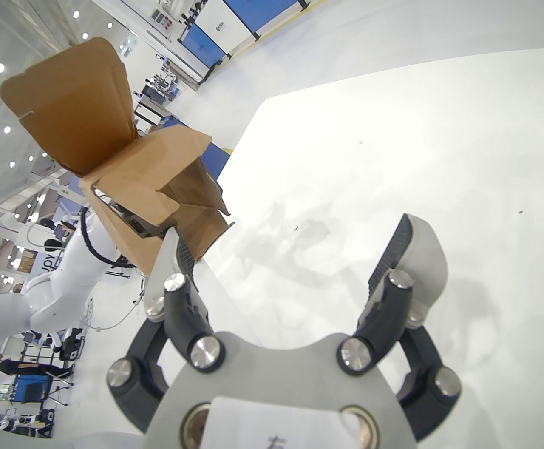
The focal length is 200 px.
Q1. What's the distance to the spot at pixel x=156, y=274 from the camera position? I need it in cm. Reply in plain English.
A1. The scene depth at the spot at pixel x=156, y=274 is 9.2 cm.

Q2. What's the distance to the spot at pixel x=366, y=66 from the camera position? I need it in cm. Reply in plain English.
A2. The scene depth at the spot at pixel x=366, y=66 is 152.9 cm.

Q3. What's the distance to the spot at pixel x=280, y=319 from the camera position? I need it in cm. Reply in plain English.
A3. The scene depth at the spot at pixel x=280, y=319 is 35.3 cm.

Q4. What's the distance to the spot at pixel x=398, y=145 from the camera position? I need it in cm. Reply in plain English.
A4. The scene depth at the spot at pixel x=398, y=145 is 34.2 cm.

Q5. What's the distance to the spot at pixel x=279, y=350 from the camera position? I need it in cm. Reply in plain English.
A5. The scene depth at the spot at pixel x=279, y=350 is 5.9 cm.

Q6. What's the distance to the spot at pixel x=441, y=181 from the camera position? I need it in cm. Reply in plain English.
A6. The scene depth at the spot at pixel x=441, y=181 is 27.7 cm.

